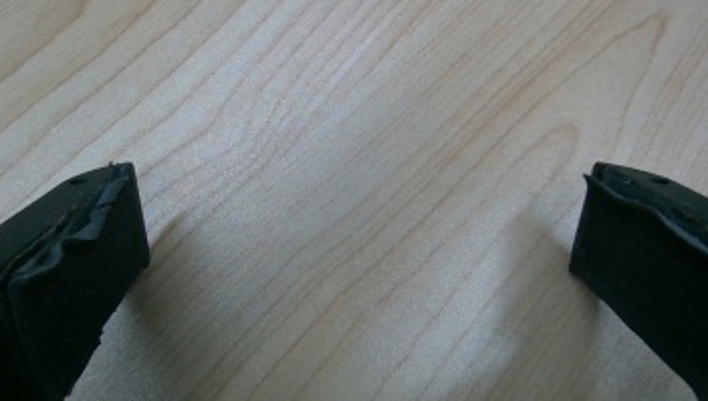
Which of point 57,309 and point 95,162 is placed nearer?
point 57,309

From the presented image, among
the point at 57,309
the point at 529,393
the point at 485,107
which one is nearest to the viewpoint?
the point at 57,309

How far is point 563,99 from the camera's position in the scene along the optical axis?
114 millimetres

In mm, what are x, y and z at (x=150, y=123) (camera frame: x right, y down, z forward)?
(-50, -19, 104)

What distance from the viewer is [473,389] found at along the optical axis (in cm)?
8.7

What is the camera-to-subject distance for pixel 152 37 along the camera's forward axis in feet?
0.372

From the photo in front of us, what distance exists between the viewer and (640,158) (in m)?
0.109

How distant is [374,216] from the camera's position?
0.099 meters

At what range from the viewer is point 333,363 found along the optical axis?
87 millimetres

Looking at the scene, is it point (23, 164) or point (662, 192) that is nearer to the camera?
point (662, 192)

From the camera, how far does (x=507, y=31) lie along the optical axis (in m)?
0.121

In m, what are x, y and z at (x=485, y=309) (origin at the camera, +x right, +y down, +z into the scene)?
(0.027, 0.023, 0.093)

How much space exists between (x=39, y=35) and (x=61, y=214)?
0.078 metres

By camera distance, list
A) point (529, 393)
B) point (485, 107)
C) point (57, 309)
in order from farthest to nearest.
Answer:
point (485, 107)
point (529, 393)
point (57, 309)

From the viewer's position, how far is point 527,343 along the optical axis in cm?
9.1

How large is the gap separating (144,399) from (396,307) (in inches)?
2.07

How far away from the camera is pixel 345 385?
0.282 ft

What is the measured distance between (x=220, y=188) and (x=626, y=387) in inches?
3.68

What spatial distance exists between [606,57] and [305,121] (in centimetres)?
8.2

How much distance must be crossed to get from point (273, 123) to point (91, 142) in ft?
0.144

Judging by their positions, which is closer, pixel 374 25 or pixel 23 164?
pixel 23 164

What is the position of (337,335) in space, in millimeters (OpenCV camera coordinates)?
(-3, 27, 89)

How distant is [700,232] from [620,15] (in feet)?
0.282
